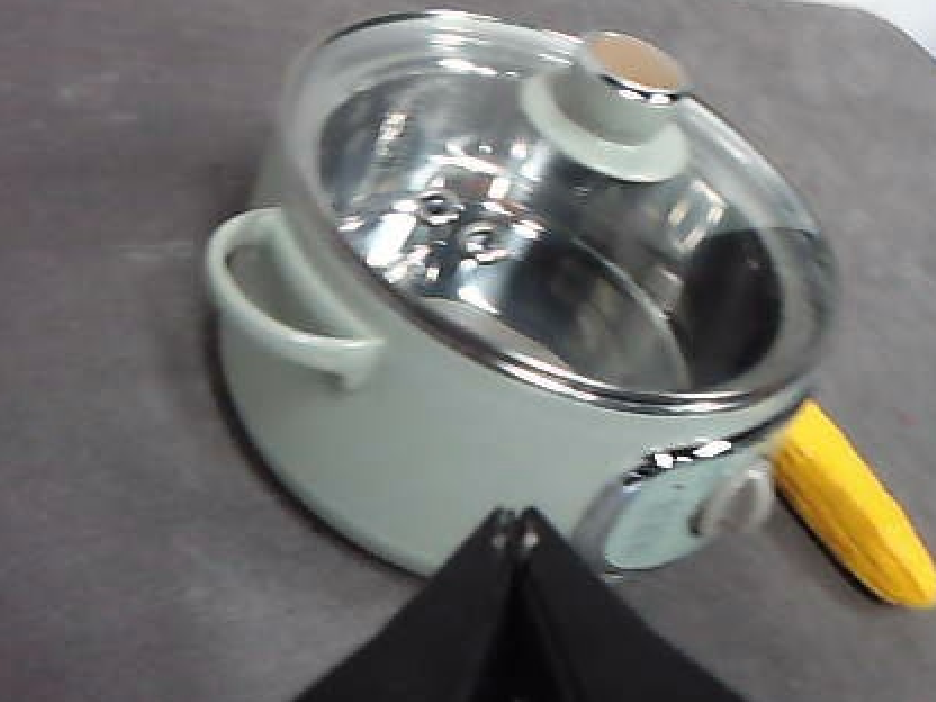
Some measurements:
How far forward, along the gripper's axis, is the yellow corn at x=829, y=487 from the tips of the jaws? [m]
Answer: 0.328 meters.
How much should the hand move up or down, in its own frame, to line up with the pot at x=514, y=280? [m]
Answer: Down: 0.087 meters.
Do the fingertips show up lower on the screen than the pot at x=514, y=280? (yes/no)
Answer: Yes.
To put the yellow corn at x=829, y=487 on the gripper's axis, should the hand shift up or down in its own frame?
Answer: Down.
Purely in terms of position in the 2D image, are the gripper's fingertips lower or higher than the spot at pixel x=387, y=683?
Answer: Higher.
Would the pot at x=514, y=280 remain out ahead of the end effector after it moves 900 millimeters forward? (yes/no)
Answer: No.
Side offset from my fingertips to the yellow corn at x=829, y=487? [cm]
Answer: Right: 15.4 centimeters.
